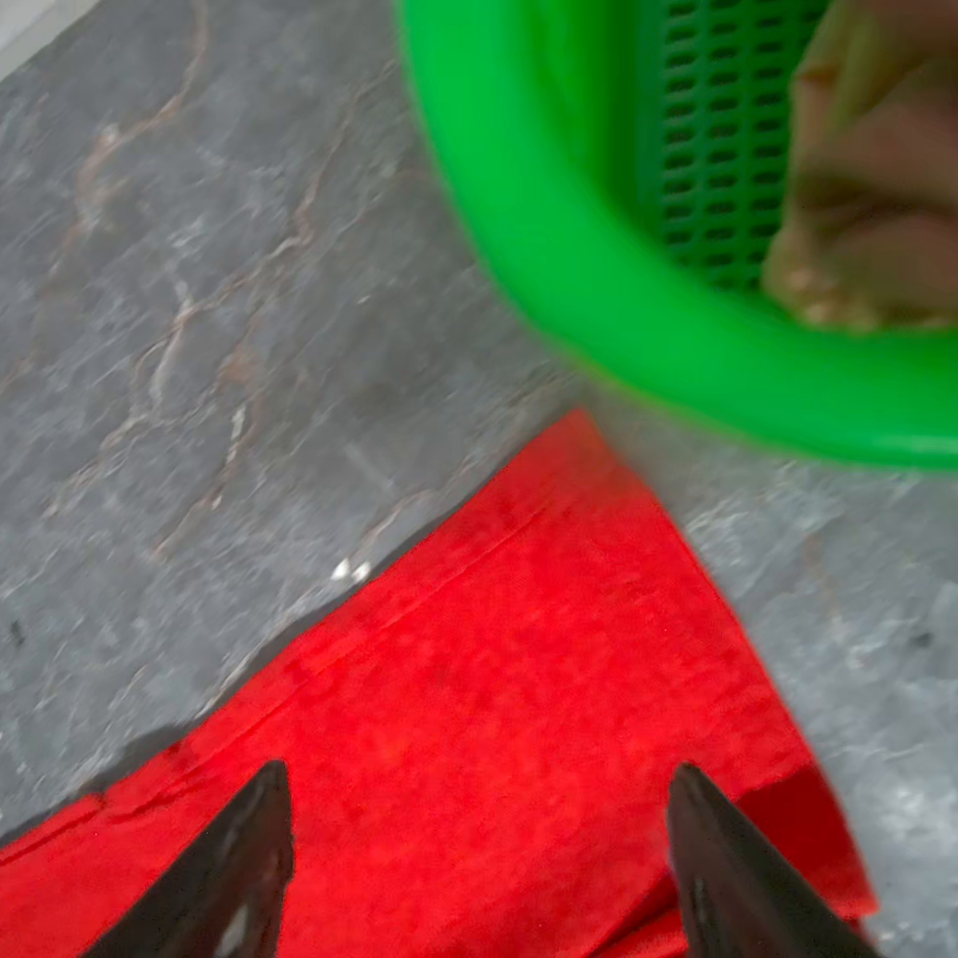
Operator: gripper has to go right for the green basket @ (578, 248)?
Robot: yep
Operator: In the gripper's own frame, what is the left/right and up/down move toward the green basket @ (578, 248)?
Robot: Aligning the claw with the green basket @ (578, 248) in the gripper's frame takes 13 mm right and 81 mm up.
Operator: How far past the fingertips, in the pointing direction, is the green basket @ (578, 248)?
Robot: In the pointing direction, the distance still to close between the jaws and the green basket @ (578, 248) is 12 mm.
